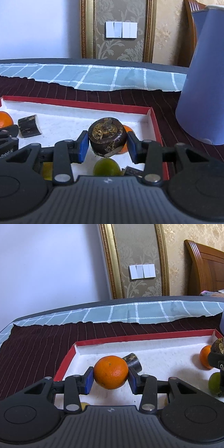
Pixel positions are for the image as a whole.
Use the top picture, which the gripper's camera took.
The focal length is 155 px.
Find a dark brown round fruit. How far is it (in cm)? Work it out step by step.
Location: (107, 138)
Edge pixels: (90, 144), (125, 128)
Apparent span = √((125 - 90)² + (144 - 128)²) = 38 px
Real span ≈ 3.4 cm
Distance from the camera = focal length · real span / apparent span = 155 · 3.4 / 38 = 13.9 cm
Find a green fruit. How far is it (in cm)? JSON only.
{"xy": [106, 166], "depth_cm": 16.4}
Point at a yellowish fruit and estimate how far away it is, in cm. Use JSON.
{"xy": [47, 170], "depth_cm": 15.3}
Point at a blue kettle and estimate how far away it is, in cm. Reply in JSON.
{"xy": [223, 77], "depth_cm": 18.1}
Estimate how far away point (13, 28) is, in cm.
74.0
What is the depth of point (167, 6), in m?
0.766
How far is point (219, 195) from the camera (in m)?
0.037
